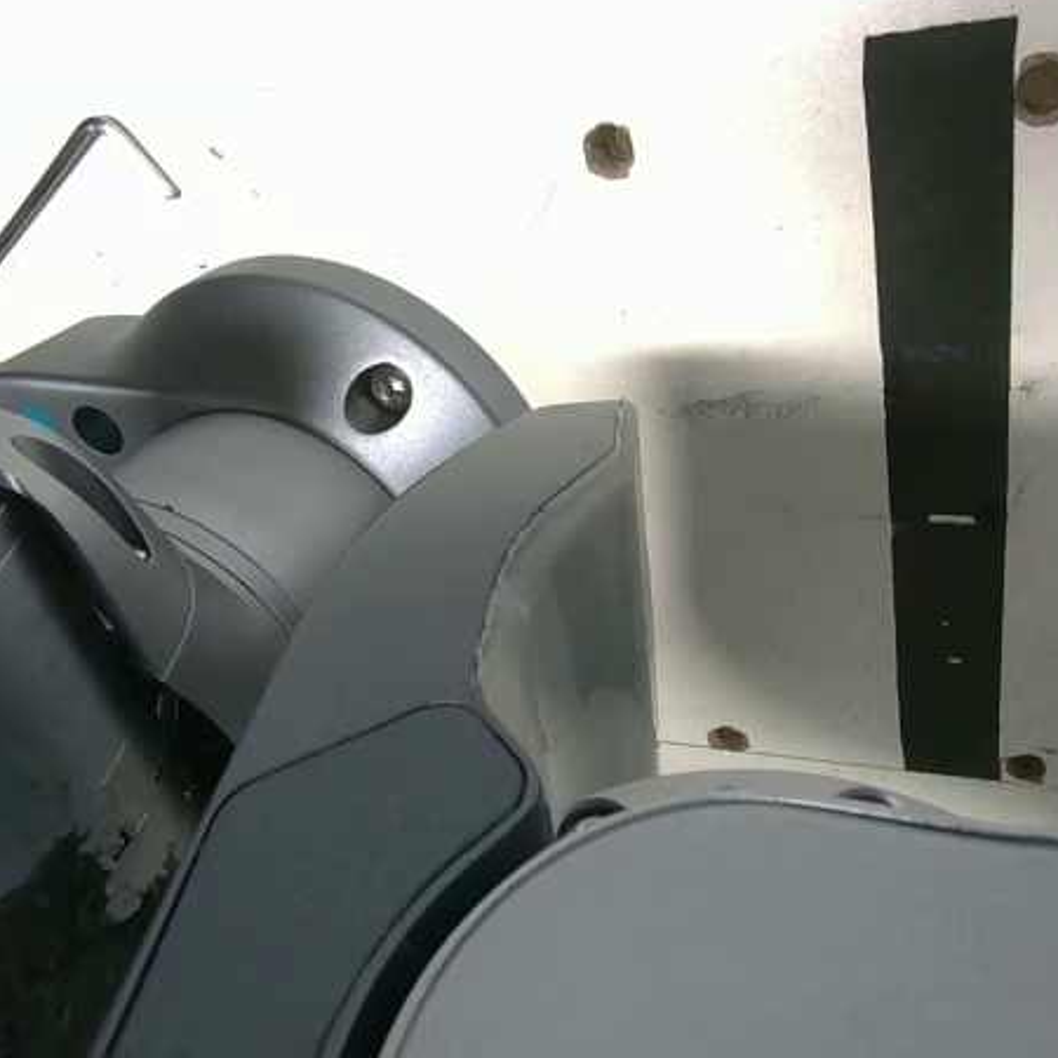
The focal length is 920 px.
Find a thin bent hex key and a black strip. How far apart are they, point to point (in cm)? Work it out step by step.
Thin bent hex key: at (15, 231), depth ≈ 19.5 cm
Black strip: at (951, 400), depth ≈ 15.3 cm
Offset in the image plane ≈ 19.0 cm
Depth offset = 19.5 − 15.3 = 4.2 cm
Straight-line distance = √(offset in the image plane² + depth offset²) = √(19.0² + 4.2²) = 19.5 cm
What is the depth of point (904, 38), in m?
0.13
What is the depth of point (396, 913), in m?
0.06
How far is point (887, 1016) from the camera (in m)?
0.05
